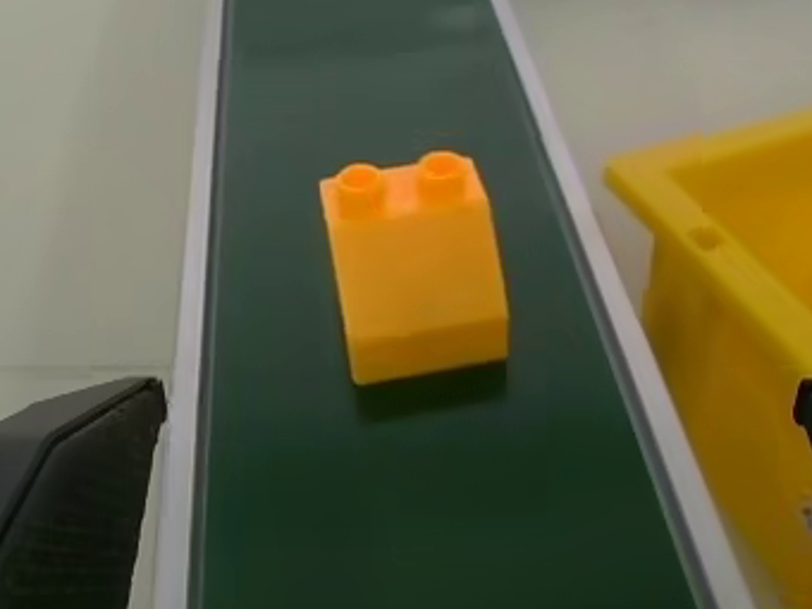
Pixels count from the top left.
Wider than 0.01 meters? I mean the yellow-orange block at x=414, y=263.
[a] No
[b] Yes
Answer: b
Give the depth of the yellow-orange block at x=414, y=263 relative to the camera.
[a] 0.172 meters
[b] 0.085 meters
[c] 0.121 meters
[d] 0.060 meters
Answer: a
